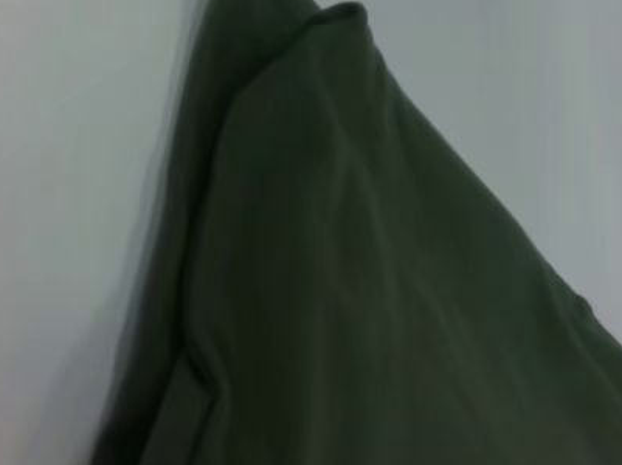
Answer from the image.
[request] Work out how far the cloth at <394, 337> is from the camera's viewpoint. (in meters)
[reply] 0.253 m
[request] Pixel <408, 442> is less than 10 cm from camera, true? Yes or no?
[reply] no
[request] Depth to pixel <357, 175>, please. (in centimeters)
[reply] 26.4 cm
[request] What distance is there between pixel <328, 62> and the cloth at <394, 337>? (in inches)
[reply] 3.2 in
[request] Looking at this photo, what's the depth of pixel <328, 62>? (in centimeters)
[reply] 27.3 cm
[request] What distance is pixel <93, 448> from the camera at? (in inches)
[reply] 7.8 in
